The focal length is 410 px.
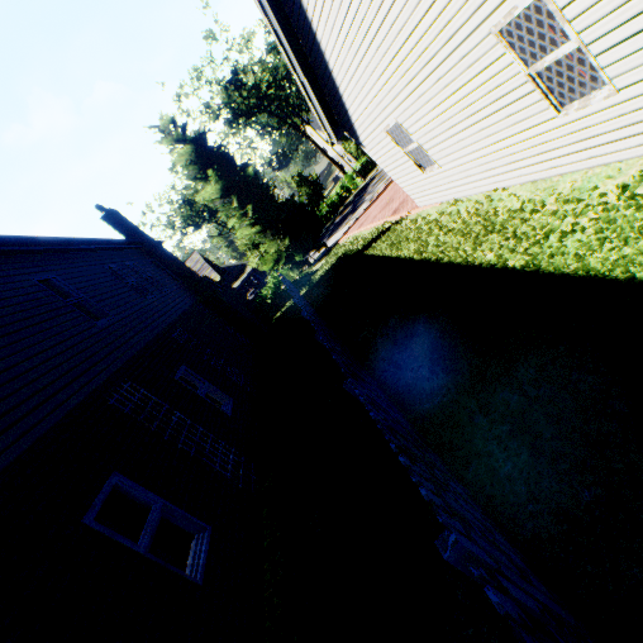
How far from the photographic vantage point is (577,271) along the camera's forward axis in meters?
4.60

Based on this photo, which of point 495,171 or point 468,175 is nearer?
point 495,171

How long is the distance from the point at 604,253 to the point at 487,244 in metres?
2.61

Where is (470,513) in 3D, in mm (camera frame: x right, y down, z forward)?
(1139, 1457, 3023)

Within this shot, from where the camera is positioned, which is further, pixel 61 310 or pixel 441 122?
pixel 61 310

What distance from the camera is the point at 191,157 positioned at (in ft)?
94.6

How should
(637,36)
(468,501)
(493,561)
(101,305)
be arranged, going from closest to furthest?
(493,561) → (468,501) → (637,36) → (101,305)

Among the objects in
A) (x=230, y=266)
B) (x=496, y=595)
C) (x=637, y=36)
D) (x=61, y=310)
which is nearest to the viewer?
(x=496, y=595)

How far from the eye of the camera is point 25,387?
19.4 feet

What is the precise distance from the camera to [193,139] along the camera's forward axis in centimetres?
2753

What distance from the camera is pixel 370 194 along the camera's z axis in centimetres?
3607

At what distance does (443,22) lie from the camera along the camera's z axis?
576 cm

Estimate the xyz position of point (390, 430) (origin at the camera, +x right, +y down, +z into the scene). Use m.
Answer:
(0.63, 0.97, 3.58)

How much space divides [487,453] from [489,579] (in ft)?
7.58

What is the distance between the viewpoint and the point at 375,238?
1539 centimetres

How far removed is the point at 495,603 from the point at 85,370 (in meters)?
7.35

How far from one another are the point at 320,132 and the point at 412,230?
184 feet

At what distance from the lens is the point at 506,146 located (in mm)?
7018

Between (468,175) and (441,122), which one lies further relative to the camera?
(468,175)

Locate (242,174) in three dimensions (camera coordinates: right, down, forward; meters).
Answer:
(-5.90, -11.22, 31.14)

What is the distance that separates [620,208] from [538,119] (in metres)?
2.06

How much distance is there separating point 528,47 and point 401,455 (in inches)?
246

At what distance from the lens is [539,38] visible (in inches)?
204
